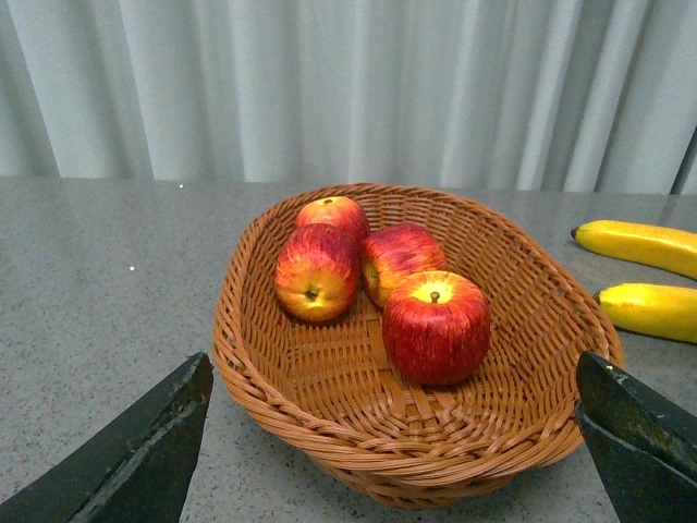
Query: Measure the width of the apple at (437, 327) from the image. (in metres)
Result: 0.063 metres
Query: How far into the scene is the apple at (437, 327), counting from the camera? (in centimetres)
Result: 24.4 centimetres
